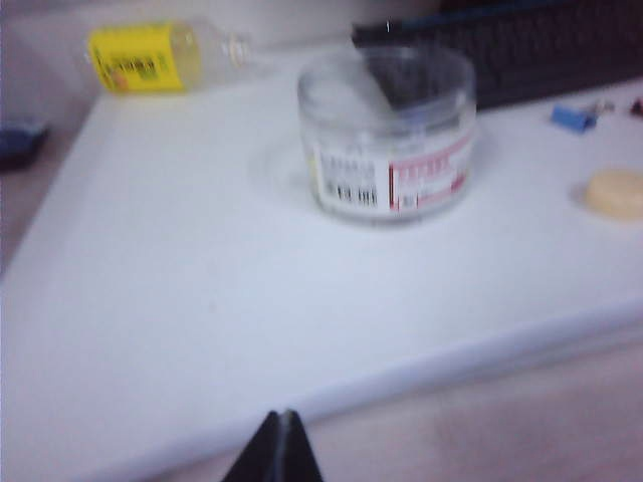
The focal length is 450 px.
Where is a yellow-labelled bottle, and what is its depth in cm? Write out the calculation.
Position in the image: (159, 55)
Edges: (89, 58), (247, 53)
Span in the image = sqrt((247 - 89)^2 + (58 - 53)^2) = 158 px
Actual span: about 15.3 cm
Distance = focal length * actual span / span in the image = 450 * 15.3 / 158 = 43.6 cm
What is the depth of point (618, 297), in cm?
20.4
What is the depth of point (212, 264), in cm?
25.1
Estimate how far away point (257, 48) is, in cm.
53.3
